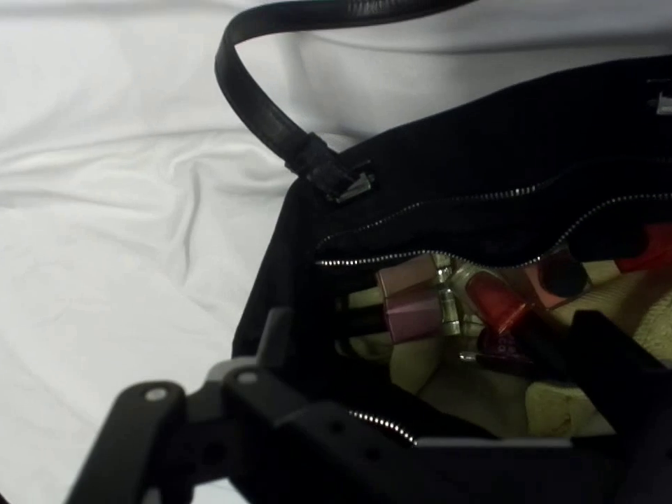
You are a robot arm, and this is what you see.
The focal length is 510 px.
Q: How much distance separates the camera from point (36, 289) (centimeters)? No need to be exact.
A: ~43 centimeters.
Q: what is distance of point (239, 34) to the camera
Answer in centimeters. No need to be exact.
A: ~23 centimeters.
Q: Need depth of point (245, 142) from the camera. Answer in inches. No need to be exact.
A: ~13 inches.
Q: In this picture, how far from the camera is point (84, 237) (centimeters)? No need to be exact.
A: ~39 centimeters.
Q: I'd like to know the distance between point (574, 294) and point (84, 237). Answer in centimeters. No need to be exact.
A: ~34 centimeters.
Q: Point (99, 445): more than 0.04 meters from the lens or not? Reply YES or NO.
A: YES.
